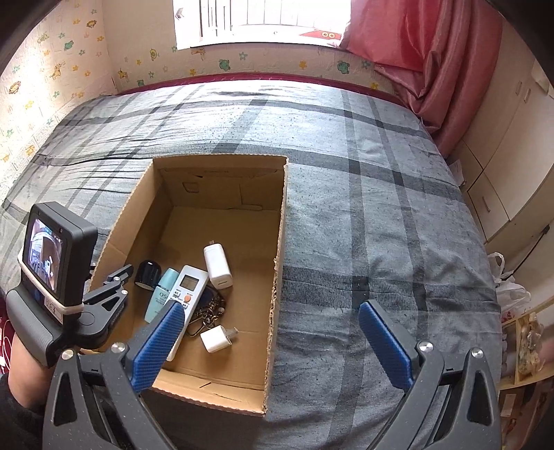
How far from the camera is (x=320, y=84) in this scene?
2.845 feet

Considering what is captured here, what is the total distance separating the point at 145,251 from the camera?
290mm

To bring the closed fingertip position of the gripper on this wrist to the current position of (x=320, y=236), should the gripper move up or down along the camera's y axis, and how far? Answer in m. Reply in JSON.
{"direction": "up", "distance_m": 0.042}

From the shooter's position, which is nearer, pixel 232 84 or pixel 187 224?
pixel 187 224

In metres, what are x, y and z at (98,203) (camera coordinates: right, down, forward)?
(-0.428, -0.089, 0.386)

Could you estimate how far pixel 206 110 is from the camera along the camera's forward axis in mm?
596

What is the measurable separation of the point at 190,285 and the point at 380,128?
2.256ft

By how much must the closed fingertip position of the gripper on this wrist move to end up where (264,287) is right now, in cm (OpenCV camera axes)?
(-1.4, 3.0, 16.3)

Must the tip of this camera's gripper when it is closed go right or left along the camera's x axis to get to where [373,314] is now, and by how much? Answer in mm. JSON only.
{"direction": "right", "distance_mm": 50}

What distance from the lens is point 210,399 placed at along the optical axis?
0.131 m

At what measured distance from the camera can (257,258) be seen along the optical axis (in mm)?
317

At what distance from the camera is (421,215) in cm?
37.1

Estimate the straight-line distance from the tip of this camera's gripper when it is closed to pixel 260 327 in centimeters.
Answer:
15.6

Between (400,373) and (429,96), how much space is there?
1.272 m

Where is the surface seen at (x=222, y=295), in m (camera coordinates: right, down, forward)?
(-0.070, 0.078, 0.285)

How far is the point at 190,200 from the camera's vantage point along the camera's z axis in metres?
0.358

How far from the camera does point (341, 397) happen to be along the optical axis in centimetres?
20.5

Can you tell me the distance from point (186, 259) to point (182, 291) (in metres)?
0.066

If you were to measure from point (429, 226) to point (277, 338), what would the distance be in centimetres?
36.8

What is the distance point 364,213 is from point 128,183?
1.747 feet

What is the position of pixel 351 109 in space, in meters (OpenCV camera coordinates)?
(0.277, -0.459, 0.612)

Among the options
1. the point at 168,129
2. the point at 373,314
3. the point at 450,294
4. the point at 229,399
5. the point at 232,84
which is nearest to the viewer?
the point at 373,314

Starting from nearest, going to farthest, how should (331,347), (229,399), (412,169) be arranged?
(229,399) < (331,347) < (412,169)

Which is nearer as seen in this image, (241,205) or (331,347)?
(331,347)

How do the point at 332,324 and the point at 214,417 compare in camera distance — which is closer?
the point at 214,417

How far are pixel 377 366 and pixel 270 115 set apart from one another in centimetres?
66.1

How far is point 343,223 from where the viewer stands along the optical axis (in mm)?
358
